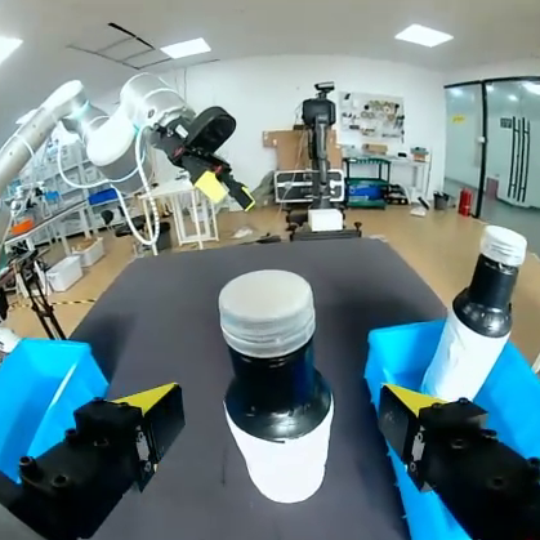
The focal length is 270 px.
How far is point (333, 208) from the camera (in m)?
2.622
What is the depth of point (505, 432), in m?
0.205
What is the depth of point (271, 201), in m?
3.945
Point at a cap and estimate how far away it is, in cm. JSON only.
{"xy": [266, 307], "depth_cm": 10.4}
